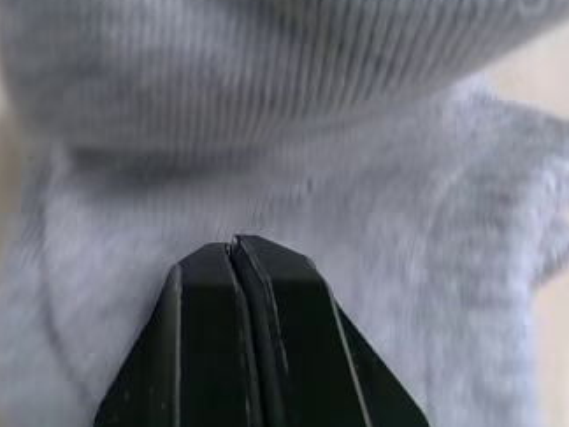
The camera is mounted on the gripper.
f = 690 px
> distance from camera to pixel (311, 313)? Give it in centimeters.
7.0 centimeters
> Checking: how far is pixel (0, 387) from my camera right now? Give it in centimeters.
8.6 centimeters
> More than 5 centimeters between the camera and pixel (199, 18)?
yes
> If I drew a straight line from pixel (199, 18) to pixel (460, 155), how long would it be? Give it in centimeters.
5.6 centimeters
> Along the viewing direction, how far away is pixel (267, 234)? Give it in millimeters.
102 millimeters
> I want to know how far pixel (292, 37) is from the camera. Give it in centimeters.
7.4 centimeters
